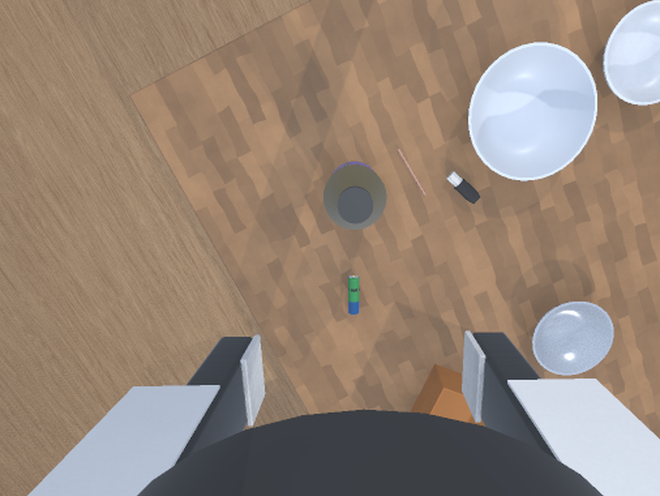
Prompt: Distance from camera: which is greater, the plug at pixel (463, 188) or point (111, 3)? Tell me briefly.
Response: Looks like point (111, 3).

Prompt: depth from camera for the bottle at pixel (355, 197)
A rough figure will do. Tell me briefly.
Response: Close to 36 centimetres.

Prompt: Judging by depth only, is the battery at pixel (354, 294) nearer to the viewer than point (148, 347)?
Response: Yes.

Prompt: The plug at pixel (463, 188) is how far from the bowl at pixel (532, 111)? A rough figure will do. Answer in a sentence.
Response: I get 12 centimetres.

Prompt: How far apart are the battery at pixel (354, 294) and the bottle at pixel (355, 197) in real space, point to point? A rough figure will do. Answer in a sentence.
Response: I'd say 22 centimetres.

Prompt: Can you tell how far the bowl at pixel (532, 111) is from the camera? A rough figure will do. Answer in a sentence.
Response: The depth is 50 centimetres.

